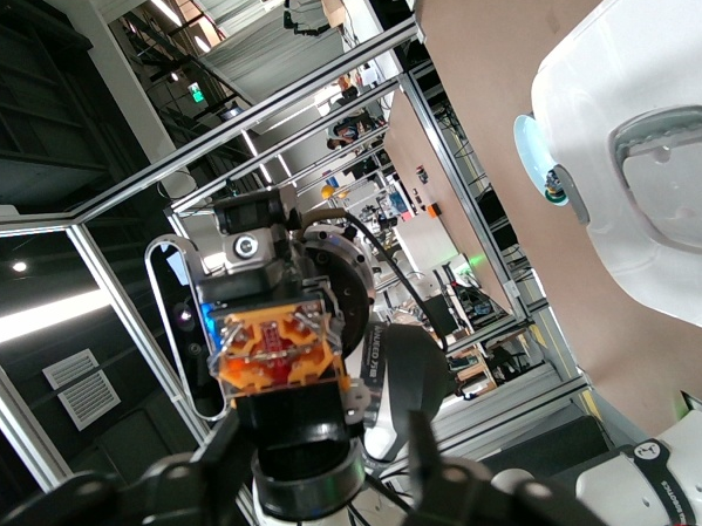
Question: Is the spot at pixel (577,302) nearer than 74 centimetres to the camera or not? Format: JSON
Answer: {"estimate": false}

Question: Depth comparison between the spot at pixel (618,509) and the spot at pixel (660,21): which is farther? Format: JSON
Answer: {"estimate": "spot at pixel (618,509)"}

Question: Which is further off, the spot at pixel (326,227) or the spot at pixel (309,292)? Format: JSON
Answer: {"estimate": "spot at pixel (326,227)"}

Question: Taking depth into account, what's the distance between the spot at pixel (618,509) and the spot at pixel (615,210)? (in cm) Format: JSON
Answer: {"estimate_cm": 56.4}

